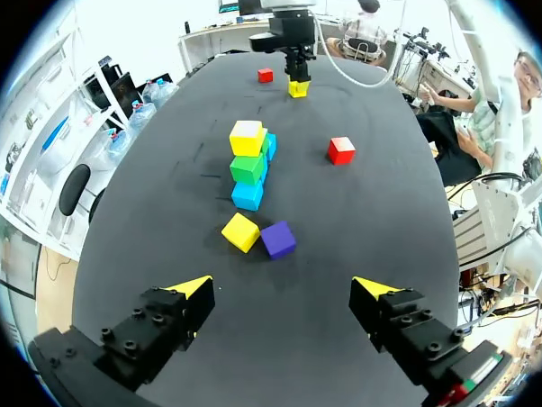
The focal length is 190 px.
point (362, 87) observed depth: 412 millimetres
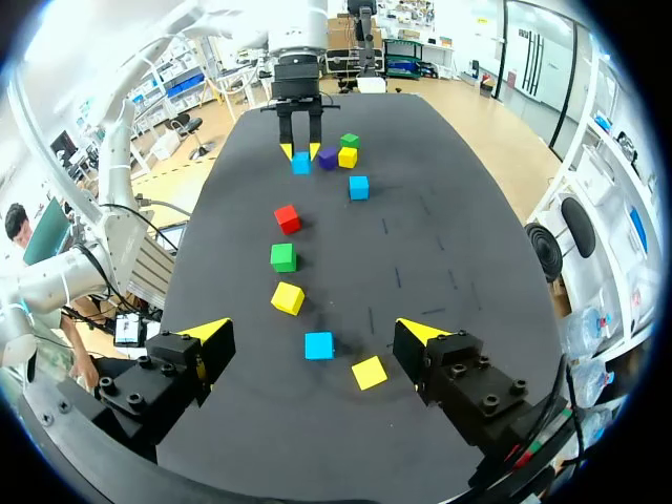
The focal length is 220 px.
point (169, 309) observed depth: 304 millimetres
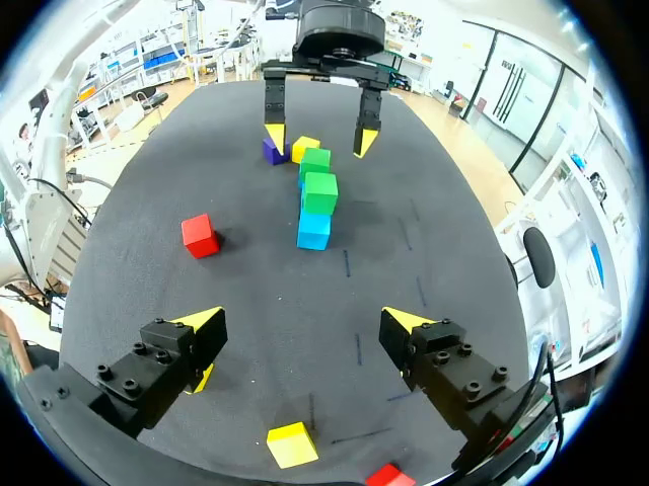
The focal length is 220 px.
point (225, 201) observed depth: 249 millimetres
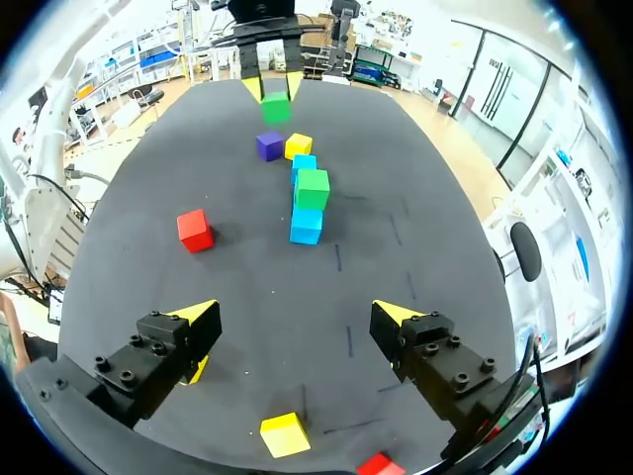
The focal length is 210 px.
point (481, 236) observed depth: 267 millimetres
